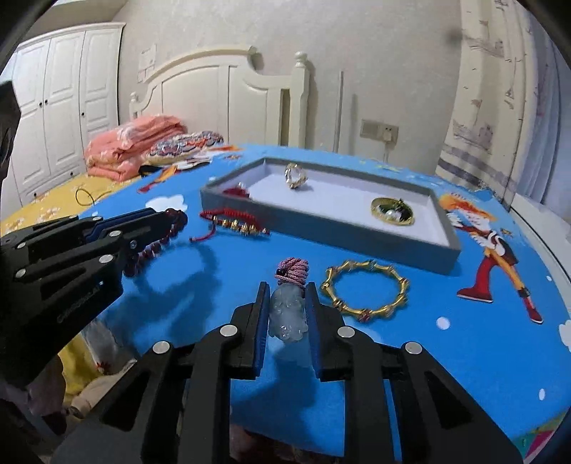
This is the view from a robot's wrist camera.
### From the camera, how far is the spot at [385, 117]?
Roughly 821mm

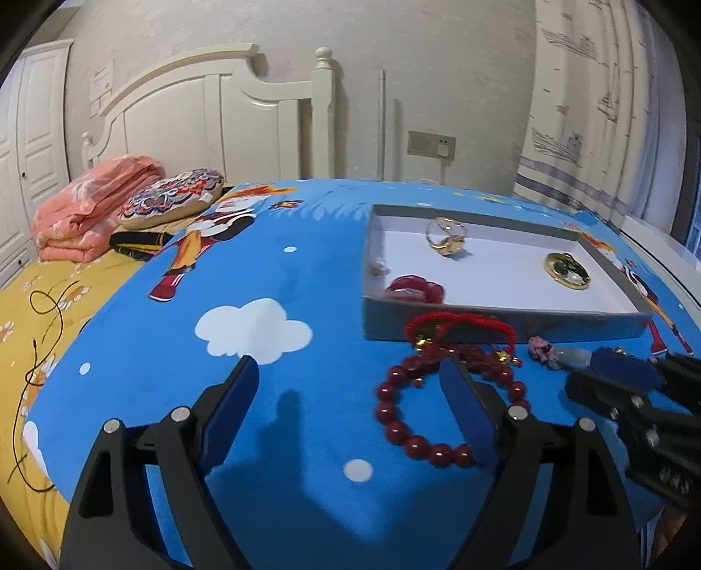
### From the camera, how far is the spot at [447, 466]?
Roughly 100mm

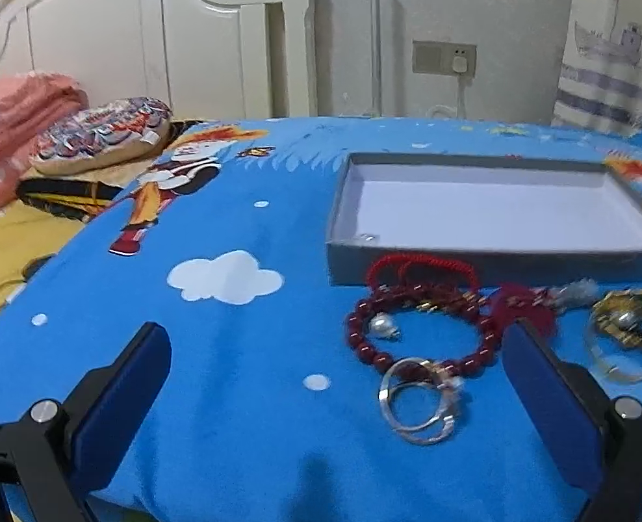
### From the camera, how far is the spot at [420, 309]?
Roughly 246mm

